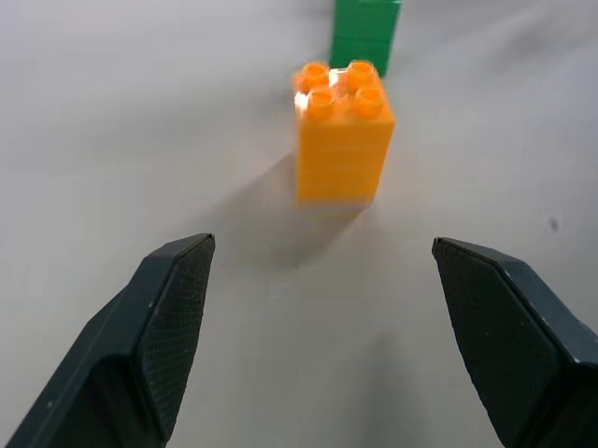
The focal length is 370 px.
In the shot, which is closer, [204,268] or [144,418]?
[144,418]

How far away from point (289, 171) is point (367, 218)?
4.3cm

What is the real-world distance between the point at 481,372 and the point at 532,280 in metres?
0.022

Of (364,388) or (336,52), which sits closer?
(364,388)

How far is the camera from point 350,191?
0.485 ft

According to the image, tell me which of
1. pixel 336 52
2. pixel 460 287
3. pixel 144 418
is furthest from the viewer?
pixel 336 52

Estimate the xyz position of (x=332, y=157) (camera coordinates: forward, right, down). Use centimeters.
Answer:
(13.7, 1.2, -2.5)

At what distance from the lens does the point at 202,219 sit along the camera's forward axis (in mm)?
151

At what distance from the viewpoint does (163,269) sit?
0.231 ft

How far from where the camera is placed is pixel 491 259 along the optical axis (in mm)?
76

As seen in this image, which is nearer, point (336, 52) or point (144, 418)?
point (144, 418)

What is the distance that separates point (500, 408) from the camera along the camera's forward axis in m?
0.069

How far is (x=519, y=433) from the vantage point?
64mm

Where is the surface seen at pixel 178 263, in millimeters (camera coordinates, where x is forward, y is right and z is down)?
(74, -24, 8)

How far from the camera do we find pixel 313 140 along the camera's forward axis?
0.432 ft

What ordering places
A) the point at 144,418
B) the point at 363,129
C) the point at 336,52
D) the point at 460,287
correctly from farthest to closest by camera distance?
the point at 336,52 > the point at 363,129 > the point at 460,287 > the point at 144,418

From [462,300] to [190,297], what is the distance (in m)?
0.062

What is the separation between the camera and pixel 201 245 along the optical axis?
0.092m

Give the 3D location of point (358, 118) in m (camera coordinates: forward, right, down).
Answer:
(0.128, 0.020, -0.037)

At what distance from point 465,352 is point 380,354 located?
0.026 m

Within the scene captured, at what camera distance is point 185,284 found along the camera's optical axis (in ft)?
0.249

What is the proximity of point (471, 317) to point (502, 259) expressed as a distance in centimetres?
1.5
